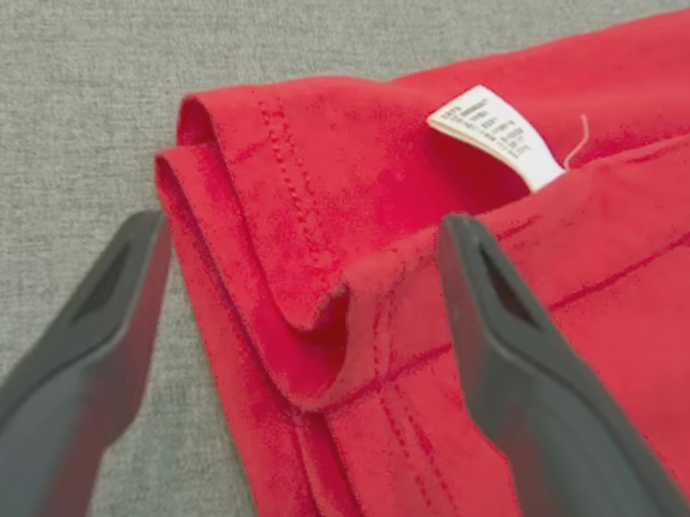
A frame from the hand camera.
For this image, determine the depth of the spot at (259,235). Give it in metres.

0.153 metres

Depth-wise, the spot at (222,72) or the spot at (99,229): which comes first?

the spot at (99,229)

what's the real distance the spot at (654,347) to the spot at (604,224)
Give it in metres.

0.032 metres

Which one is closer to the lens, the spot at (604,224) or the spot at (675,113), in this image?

the spot at (604,224)

